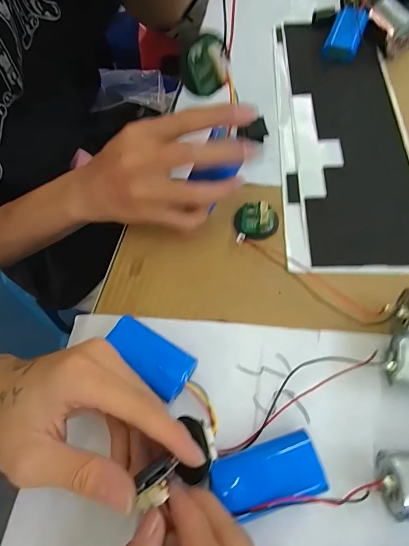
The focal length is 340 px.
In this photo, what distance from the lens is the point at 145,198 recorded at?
0.258 metres

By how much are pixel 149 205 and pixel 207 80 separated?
0.096m

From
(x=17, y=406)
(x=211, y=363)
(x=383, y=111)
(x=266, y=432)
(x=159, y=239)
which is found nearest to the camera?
(x=17, y=406)

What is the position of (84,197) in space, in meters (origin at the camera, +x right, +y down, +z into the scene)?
(-0.101, -0.064, 0.286)

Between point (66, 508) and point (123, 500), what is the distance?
88mm

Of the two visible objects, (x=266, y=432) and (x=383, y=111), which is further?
(x=383, y=111)

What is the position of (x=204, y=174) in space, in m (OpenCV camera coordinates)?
(0.000, -0.073, 0.252)

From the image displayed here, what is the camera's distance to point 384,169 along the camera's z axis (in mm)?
390

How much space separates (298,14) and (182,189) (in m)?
0.360

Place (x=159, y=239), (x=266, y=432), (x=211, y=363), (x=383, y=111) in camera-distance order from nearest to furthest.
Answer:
(x=266, y=432) < (x=211, y=363) < (x=159, y=239) < (x=383, y=111)

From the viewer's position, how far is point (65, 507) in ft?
0.724

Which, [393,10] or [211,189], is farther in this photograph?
[393,10]

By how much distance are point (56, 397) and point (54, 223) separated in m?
0.178

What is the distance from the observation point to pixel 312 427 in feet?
0.735

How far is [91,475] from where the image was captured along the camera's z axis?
0.170 m

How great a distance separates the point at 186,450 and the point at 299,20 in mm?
507

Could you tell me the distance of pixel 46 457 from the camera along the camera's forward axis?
176mm

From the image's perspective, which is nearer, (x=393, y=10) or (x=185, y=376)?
(x=185, y=376)

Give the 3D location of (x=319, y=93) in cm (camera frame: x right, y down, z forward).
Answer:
(12.5, -19.5, 36.9)

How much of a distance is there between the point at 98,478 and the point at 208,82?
24.6cm

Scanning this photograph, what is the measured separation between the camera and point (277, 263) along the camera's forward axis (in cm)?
27.2

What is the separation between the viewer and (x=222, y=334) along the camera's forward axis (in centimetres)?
25.9

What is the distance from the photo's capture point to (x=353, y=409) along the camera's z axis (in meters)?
0.231
